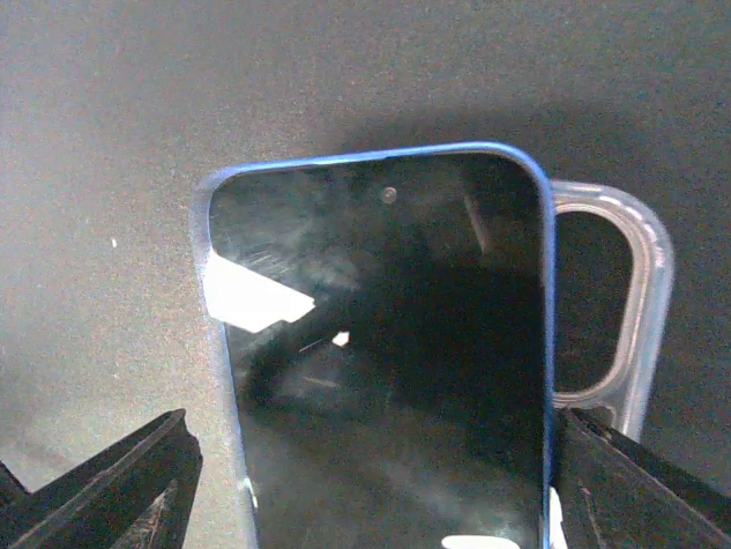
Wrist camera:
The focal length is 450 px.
<question>I want to know how far the point at x=434, y=145 is from the point at x=43, y=395.
A: 9.7 centimetres B: 19.3 centimetres</question>
<answer>B: 19.3 centimetres</answer>
<question>Give me the range from the camera to the point at x=353, y=170.
A: 17.1 centimetres B: 8.0 centimetres</question>
<answer>B: 8.0 centimetres</answer>
<question>What's the distance to the point at x=12, y=271 from the camera position?
A: 18.6 centimetres B: 69.1 centimetres C: 35.8 centimetres D: 9.6 centimetres</question>
<answer>A: 18.6 centimetres</answer>
<question>So how far away from us is the point at x=683, y=132 in this picture?
A: 4.8 centimetres B: 8.4 centimetres</question>
<answer>B: 8.4 centimetres</answer>
<question>Camera distance of the point at x=43, y=395?
A: 18.8 centimetres B: 7.5 centimetres C: 11.9 centimetres D: 29.9 centimetres</question>
<answer>A: 18.8 centimetres</answer>
<question>Estimate the distance from the camera to the point at x=566, y=421.
A: 18.0 centimetres B: 36.9 centimetres C: 75.8 centimetres D: 8.8 centimetres</question>
<answer>D: 8.8 centimetres</answer>
<question>Camera-to-point at x=434, y=145 range?
A: 10.3 centimetres B: 16.8 centimetres</question>
<answer>A: 10.3 centimetres</answer>
<question>Given 30 centimetres, is the point at x=221, y=118 nearer the camera than that?
A: No B: Yes</question>
<answer>B: Yes</answer>
